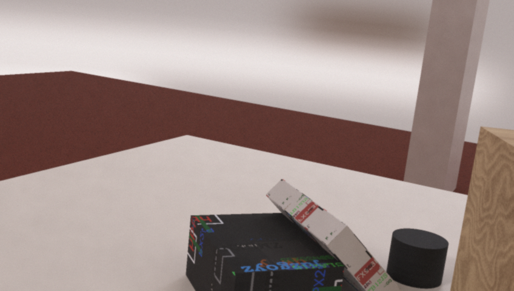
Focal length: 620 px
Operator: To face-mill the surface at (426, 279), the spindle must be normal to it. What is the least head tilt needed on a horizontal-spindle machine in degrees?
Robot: 0
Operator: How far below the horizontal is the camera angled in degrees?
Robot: 13
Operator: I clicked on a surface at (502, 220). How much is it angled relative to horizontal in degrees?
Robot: 90
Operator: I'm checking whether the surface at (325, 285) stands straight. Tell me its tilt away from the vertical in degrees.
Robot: 0
